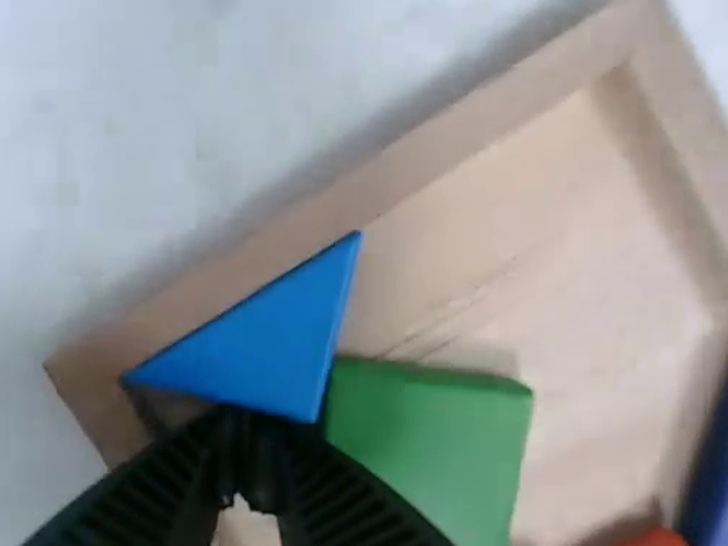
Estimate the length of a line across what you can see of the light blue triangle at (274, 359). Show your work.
Actual size: about 2.5 cm
Opposite edges: (239, 302), (314, 422)
Size in pixels = sqrt((314 - 239)^2 + (422 - 302)^2) = 142 px
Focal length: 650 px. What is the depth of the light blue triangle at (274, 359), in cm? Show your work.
Distance = focal length * actual size / size in pixels = 650 * 2.5 / 142 = 11.4 cm
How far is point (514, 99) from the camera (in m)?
0.110
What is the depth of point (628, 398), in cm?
12.6
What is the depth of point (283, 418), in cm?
12.1
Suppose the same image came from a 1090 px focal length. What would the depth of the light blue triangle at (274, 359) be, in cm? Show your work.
Distance = focal length * actual size / size in pixels = 1090 * 2.5 / 142 = 19.2 cm
